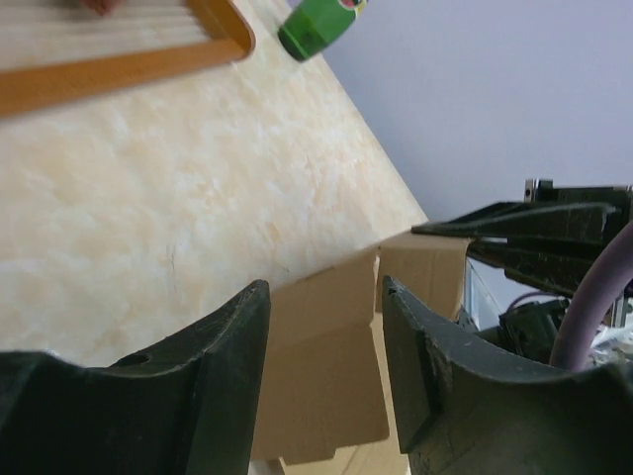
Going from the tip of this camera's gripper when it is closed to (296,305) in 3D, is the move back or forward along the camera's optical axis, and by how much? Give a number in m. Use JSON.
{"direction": "forward", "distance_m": 0.077}

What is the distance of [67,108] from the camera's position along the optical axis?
23.8 centimetres

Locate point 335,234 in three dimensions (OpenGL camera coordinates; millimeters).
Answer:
(16, 5, -438)

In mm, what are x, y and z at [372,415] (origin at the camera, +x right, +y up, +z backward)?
(24, -82, -179)

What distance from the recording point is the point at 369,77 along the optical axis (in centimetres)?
72.3

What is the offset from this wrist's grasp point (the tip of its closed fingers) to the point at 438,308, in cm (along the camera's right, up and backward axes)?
(6.2, -1.9, -5.8)

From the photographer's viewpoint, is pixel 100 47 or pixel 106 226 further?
pixel 100 47

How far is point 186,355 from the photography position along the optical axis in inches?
3.01

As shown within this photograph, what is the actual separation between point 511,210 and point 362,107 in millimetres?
535

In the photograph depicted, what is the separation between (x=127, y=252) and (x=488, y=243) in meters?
0.23

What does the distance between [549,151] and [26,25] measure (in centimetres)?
74.1

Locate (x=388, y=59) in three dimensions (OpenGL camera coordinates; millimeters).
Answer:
(121, 324, -700)

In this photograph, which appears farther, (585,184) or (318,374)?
(585,184)

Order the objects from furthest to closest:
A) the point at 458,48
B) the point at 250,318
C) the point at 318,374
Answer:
1. the point at 458,48
2. the point at 318,374
3. the point at 250,318

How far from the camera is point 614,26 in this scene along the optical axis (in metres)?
0.58

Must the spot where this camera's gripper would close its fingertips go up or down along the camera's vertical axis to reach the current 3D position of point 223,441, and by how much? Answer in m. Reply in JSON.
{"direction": "down", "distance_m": 0.025}

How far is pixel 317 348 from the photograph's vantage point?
0.19 m

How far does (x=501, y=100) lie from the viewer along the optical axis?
673 millimetres

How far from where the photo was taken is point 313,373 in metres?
0.19

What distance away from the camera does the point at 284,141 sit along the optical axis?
0.44 meters

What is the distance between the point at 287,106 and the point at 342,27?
6.21 inches

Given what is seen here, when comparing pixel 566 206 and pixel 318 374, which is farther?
pixel 566 206

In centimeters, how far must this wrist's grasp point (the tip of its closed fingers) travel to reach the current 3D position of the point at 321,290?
7.5

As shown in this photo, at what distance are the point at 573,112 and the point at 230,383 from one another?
75.4 cm

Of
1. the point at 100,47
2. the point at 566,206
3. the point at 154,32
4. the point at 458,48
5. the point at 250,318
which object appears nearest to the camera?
the point at 250,318

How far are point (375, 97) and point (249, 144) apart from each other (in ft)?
1.42

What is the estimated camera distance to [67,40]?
0.842 feet
